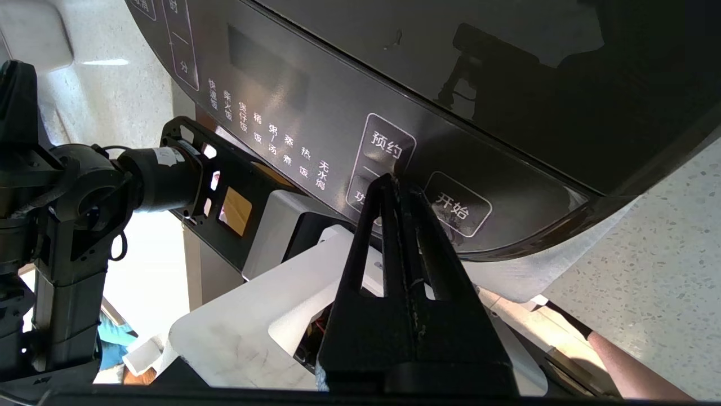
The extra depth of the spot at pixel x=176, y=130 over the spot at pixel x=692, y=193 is 12.5 inches.
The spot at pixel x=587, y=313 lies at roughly 12.9 inches from the camera.
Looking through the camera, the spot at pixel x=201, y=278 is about 33.5 inches away.
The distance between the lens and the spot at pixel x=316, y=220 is 18.0 inches.
